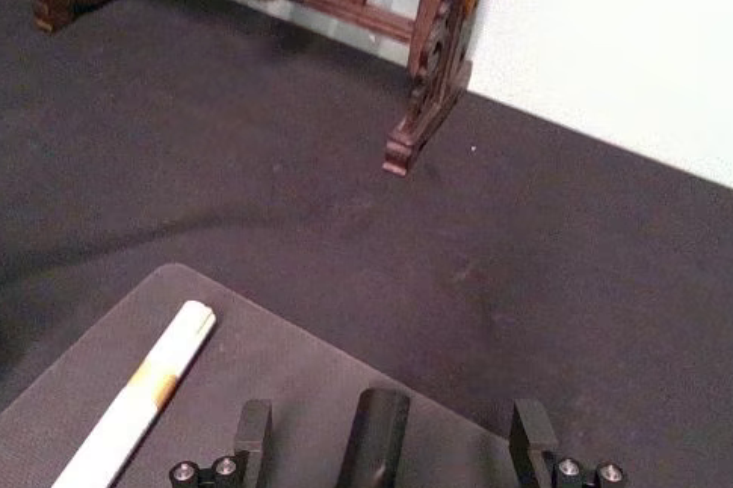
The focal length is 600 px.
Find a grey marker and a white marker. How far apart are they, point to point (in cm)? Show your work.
Grey marker: pixel (368, 472), depth ~ 19.5 cm
White marker: pixel (114, 472), depth ~ 19.7 cm
Difference across the image ~ 8.5 cm
Depth difference = 19.7 - 19.5 = 0.2 cm
Distance = sqrt(difference across the image**2 + depth difference**2) = sqrt(8.5**2 + 0.2**2) = 8.5 cm
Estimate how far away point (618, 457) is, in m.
0.227
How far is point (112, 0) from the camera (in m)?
0.413
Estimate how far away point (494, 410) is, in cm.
23.5
